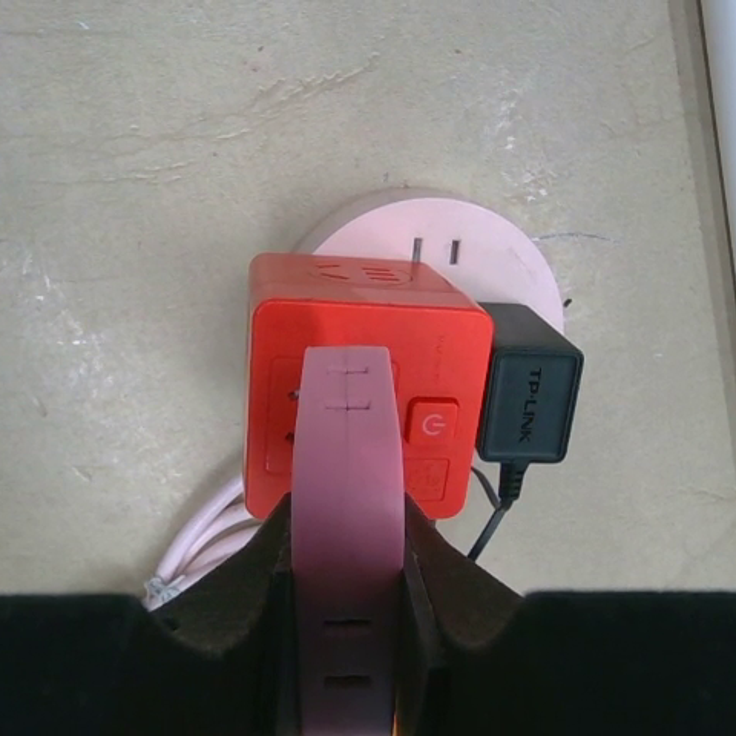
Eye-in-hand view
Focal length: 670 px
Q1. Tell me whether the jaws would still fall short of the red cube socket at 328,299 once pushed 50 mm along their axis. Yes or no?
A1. no

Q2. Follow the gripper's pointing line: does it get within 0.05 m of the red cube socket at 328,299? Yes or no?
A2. yes

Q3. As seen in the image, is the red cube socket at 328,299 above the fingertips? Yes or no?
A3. yes

